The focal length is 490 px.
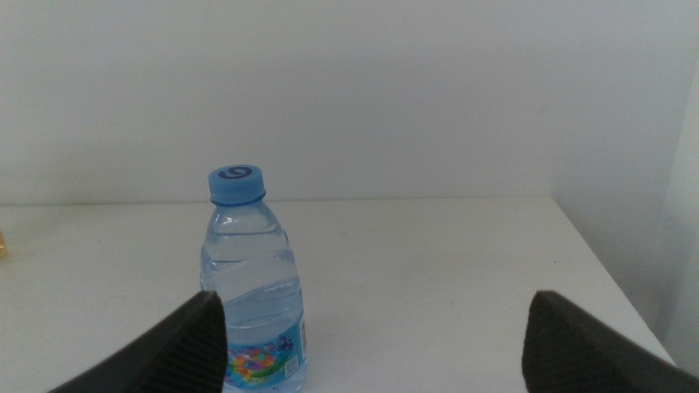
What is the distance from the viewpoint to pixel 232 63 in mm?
595

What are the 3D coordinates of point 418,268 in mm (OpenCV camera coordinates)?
(76, 69, 494)

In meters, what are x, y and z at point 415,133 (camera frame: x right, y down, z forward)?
(0.092, -0.083, 0.623)

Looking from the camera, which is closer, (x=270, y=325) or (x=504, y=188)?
(x=270, y=325)

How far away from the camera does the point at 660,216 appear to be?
2.153 feet

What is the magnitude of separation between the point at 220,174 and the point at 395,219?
32.6cm

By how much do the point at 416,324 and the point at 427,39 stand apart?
335 millimetres

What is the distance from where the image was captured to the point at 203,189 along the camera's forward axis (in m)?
0.666

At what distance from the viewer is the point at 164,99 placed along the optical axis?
617 millimetres

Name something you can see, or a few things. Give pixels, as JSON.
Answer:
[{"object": "water bottle", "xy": [251, 289]}]

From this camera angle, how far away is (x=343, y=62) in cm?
59.0

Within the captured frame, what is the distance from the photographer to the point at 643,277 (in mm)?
694

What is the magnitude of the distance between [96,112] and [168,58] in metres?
0.123

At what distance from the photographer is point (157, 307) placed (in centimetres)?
45.0

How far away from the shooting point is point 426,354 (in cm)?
37.9

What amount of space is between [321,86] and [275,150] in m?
0.102

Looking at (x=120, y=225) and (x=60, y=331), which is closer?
(x=60, y=331)
